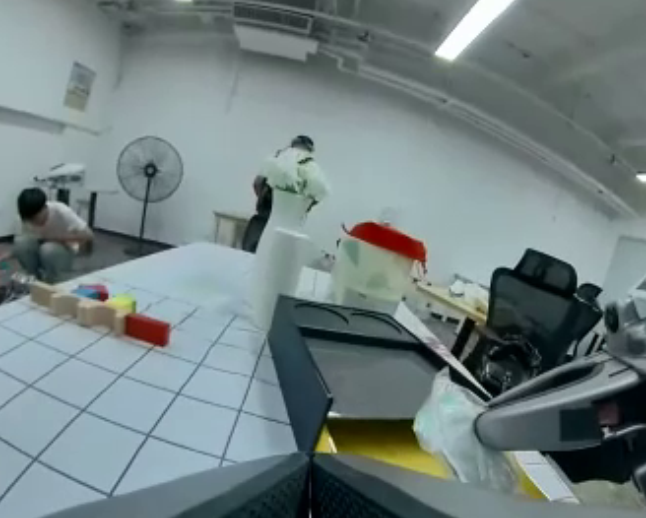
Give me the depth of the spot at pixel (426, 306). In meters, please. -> 3.903 m
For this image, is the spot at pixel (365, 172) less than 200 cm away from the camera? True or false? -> False
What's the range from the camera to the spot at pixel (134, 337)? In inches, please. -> 13.6 in
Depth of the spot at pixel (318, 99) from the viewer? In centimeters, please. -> 376.6 cm
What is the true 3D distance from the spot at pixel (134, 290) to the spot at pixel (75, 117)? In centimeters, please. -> 426.5 cm
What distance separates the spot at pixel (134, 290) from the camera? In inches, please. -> 19.7 in
